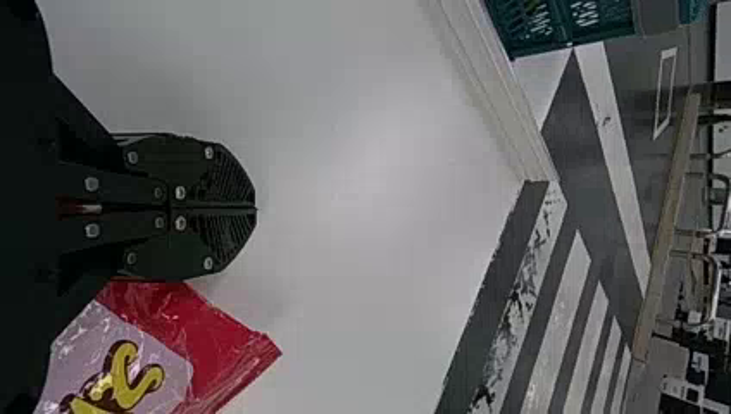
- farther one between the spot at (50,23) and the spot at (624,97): the spot at (624,97)
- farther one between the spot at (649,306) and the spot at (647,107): the spot at (649,306)
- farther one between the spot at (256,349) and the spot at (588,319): the spot at (588,319)
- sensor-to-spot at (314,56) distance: 0.8 feet
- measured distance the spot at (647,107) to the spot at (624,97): 3.5 feet
